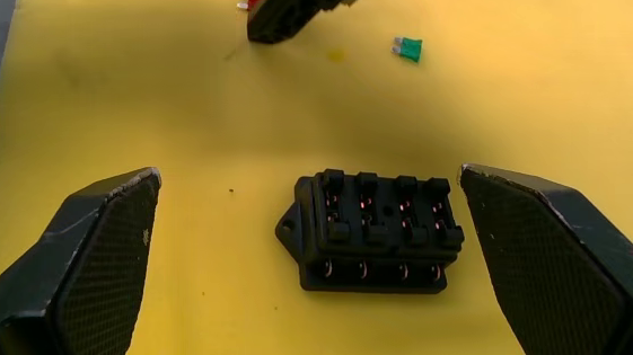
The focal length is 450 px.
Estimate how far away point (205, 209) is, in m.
0.20
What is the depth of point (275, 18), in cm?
24.3
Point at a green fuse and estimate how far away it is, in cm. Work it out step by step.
Pixel: (406, 49)
Edge pixels: (392, 44), (421, 52)
Size in the image = √((421 - 392)² + (52 - 44)²) = 30 px
True size ≈ 1.9 cm
Distance from the camera = focal length × true size / size in the image = 450 × 1.9 / 30 = 28.5 cm
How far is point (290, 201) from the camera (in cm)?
20.7
